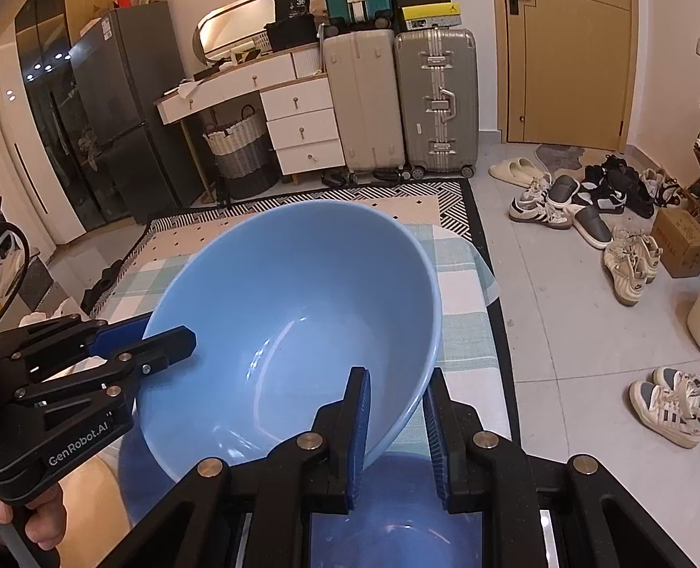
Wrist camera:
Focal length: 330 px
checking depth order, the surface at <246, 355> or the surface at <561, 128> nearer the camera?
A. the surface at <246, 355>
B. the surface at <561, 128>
A
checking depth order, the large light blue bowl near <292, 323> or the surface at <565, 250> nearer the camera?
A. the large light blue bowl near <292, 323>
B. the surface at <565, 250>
A
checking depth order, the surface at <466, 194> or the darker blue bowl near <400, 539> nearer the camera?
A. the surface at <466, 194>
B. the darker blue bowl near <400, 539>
B
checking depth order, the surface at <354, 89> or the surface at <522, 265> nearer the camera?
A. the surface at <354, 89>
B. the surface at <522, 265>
B
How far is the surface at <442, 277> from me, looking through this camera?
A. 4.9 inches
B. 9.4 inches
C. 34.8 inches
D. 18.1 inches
D
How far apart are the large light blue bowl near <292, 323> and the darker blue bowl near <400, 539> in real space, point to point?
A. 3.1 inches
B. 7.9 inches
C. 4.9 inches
B
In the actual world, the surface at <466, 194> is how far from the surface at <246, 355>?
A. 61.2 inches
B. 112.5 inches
A
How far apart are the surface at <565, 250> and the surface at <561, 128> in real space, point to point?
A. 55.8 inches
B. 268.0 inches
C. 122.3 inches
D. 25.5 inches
A
